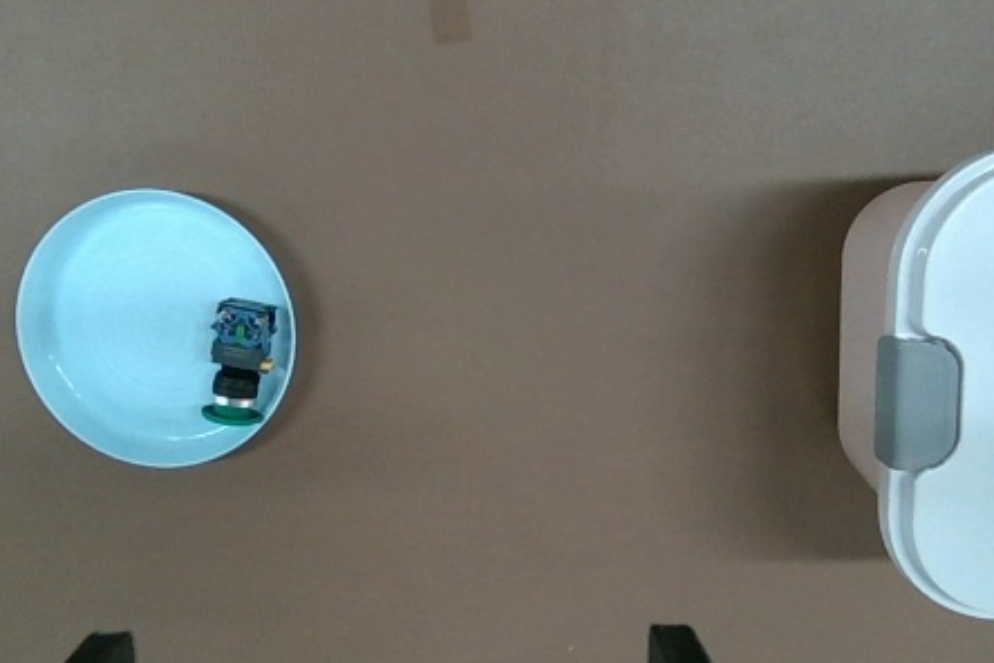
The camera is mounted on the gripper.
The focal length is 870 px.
In real life, the grey clip seen at (914, 404) is about 6.6 cm long.
The grey clip seen at (914, 404) is at a depth of 41.1 cm.
